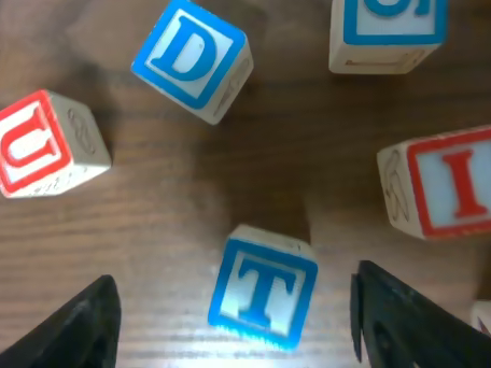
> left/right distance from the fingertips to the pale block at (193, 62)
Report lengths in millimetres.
left by 12 millimetres
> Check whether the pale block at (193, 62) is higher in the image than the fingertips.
yes
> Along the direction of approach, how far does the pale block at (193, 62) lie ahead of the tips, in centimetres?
4.9 centimetres
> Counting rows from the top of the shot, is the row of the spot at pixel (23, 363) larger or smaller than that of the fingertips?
larger
